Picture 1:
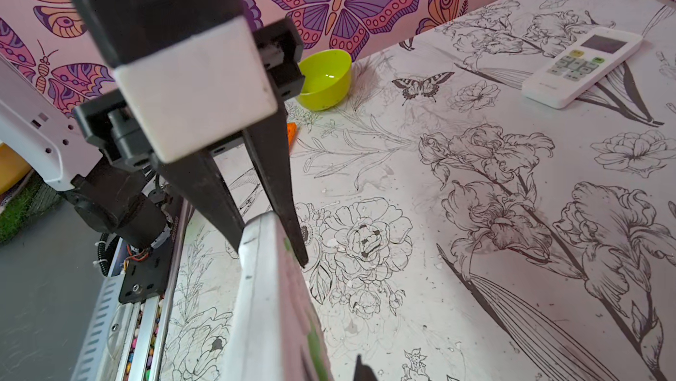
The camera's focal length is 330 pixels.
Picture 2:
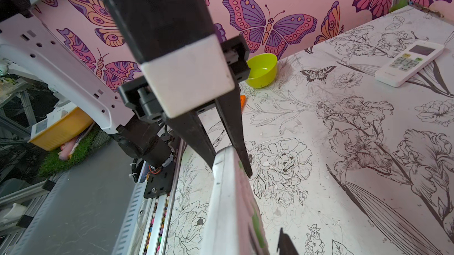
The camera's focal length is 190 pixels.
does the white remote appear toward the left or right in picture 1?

Right.

